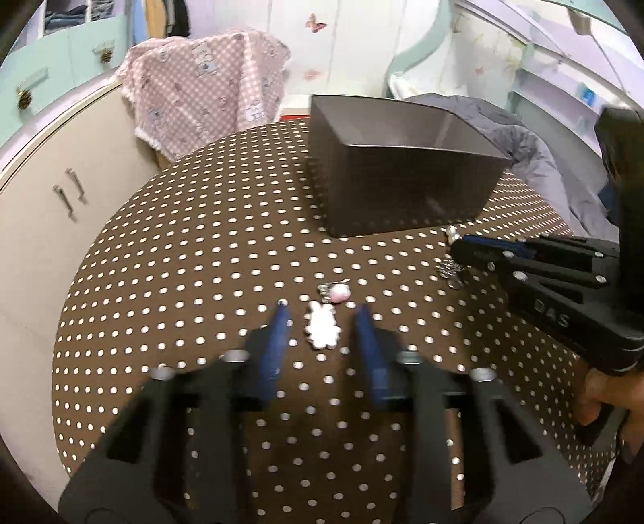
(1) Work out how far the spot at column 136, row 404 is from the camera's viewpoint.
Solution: 4.6cm
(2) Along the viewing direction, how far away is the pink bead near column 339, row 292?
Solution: 13.2cm
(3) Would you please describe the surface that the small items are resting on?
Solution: They are on a rounded table covered with a brown, white-dotted cloth.
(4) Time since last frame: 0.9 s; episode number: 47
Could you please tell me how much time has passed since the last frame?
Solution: 0.9 s
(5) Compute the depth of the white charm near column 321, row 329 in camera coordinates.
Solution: 11.9cm
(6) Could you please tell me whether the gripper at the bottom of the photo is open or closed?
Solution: The gripper is open, with a gap between its two jaws.
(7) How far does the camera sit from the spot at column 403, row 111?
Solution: 18.9cm
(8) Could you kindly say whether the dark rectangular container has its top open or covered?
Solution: Open at the top
